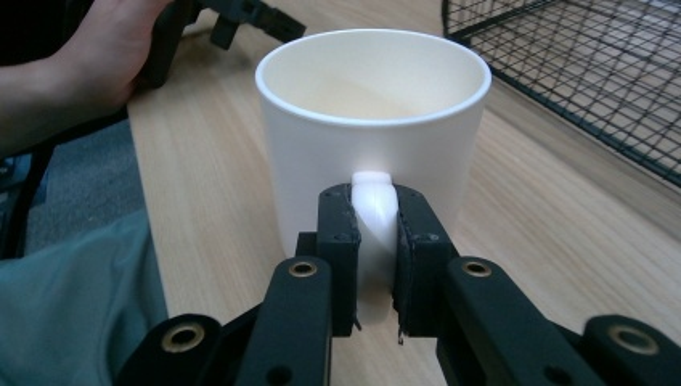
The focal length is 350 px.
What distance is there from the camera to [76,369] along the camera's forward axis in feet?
0.77

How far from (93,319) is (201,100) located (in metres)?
0.19

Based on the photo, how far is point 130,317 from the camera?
0.845ft

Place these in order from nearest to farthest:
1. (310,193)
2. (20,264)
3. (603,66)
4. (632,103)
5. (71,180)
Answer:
(310,193), (632,103), (603,66), (20,264), (71,180)

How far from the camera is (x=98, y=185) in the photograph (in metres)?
1.22

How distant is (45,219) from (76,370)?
1.20 meters

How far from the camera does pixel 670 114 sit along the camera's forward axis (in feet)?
0.71

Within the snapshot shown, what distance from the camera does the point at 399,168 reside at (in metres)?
0.09

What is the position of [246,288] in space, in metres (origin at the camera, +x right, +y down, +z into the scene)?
(-0.048, 0.049, 0.179)

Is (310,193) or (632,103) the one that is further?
(632,103)

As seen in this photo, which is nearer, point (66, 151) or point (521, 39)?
point (521, 39)

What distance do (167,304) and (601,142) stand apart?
0.879 feet

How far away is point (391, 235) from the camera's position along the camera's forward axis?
79 mm

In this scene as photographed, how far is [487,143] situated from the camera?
225 mm

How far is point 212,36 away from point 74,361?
0.27m

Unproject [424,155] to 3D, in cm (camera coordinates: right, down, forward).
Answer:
(2.2, -1.0, 9.1)

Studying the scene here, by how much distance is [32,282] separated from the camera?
270 mm

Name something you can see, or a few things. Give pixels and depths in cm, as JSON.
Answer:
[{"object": "mug", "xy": [373, 127], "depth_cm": 8.5}, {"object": "handle", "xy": [373, 211], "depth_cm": 8.1}, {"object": "basket", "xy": [579, 73], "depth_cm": 25.5}]
